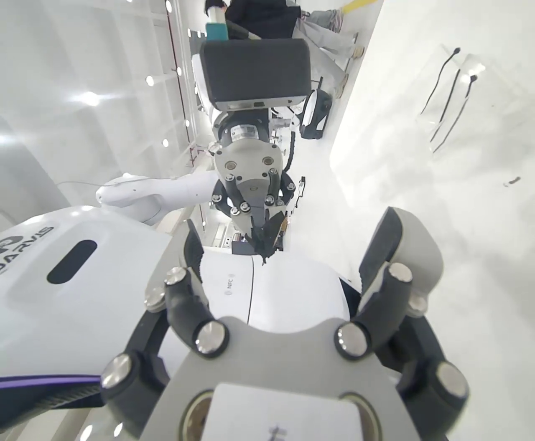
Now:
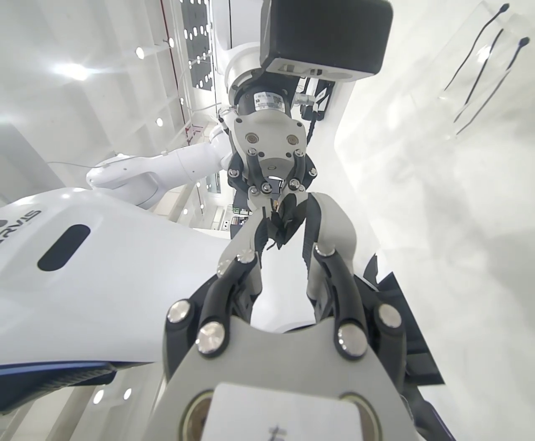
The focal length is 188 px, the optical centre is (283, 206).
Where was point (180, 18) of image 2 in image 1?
[188, 50]
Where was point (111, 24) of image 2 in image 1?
[124, 55]
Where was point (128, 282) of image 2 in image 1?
[130, 295]
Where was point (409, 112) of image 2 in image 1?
[392, 134]
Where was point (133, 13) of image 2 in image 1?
[145, 46]
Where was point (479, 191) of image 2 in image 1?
[453, 204]
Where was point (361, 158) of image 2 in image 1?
[353, 175]
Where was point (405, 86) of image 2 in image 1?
[387, 111]
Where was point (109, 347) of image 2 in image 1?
[108, 361]
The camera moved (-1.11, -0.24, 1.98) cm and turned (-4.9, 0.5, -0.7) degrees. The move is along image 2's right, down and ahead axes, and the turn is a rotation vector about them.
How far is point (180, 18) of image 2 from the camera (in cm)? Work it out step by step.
In image 1: (188, 50)
Lens distortion: small
Corrected for the turn = (188, 50) rotated by (4.9, -0.5, 0.7) degrees = (180, 19)
Parallax in y = 19 − 18 = 1 px, too small to triangulate
Depth by eye ≈ 498.4 cm
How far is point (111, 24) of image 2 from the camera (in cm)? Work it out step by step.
In image 1: (124, 55)
Lens distortion: small
Corrected for the turn = (124, 55) rotated by (4.9, -0.5, 0.7) degrees = (111, 23)
Parallax in y = 23 − 24 = -1 px, too small to triangulate
Depth by eye ≈ 376.7 cm
